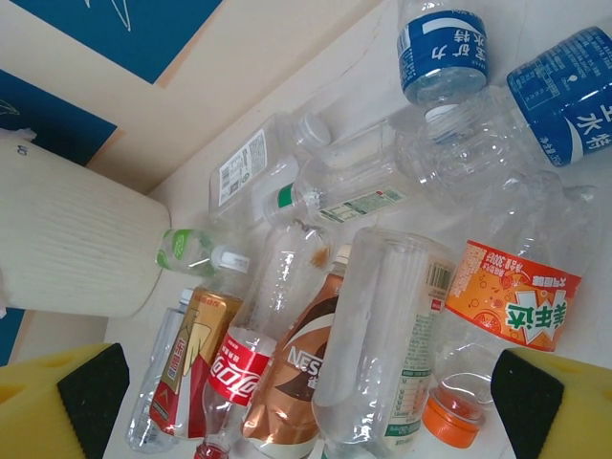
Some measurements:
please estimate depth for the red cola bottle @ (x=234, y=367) About 30.9 cm from the camera.
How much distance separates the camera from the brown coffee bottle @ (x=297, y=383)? About 26.2 cm from the camera.
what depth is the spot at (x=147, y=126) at About 61.7 cm from the camera.
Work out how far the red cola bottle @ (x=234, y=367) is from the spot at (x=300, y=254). Around 11.1 cm.
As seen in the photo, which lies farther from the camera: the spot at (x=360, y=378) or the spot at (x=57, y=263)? The spot at (x=57, y=263), it's more distant.
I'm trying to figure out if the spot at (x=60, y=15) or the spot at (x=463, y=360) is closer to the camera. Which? Pretty sure it's the spot at (x=463, y=360).
